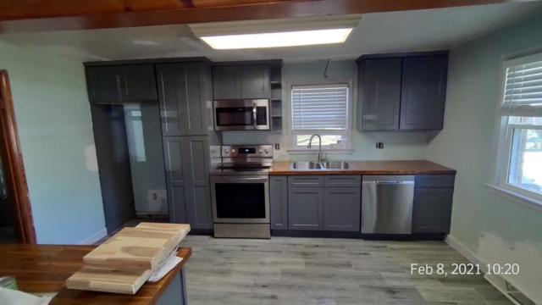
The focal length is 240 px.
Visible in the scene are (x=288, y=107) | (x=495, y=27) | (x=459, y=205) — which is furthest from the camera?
(x=288, y=107)

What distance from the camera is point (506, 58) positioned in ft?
6.98

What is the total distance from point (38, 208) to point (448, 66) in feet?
15.9

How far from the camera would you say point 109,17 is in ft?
3.58

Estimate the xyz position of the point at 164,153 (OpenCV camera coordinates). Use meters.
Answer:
(-1.40, 0.02, 3.18)

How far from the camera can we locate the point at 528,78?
77.2 inches

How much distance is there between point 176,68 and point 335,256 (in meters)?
2.95

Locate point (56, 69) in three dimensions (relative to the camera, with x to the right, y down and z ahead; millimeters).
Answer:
(-2403, -934, 2697)

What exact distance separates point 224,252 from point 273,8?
265 cm

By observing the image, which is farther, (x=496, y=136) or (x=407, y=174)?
(x=407, y=174)

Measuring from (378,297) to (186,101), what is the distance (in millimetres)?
2945

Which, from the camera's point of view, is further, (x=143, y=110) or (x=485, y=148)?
(x=143, y=110)

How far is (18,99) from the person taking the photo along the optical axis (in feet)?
7.57

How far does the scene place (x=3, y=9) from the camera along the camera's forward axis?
1.09m

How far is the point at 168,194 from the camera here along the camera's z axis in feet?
10.7

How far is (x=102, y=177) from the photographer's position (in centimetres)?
331

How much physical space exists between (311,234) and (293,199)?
552 mm

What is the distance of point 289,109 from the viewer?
11.7 ft

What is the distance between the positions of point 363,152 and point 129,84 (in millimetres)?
3323

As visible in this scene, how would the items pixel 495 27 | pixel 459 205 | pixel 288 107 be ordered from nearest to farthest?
1. pixel 495 27
2. pixel 459 205
3. pixel 288 107

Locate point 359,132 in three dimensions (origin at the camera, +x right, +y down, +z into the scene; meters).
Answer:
(1.29, -0.29, 3.51)

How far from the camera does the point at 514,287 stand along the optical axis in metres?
2.04

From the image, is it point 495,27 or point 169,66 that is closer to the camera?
point 495,27
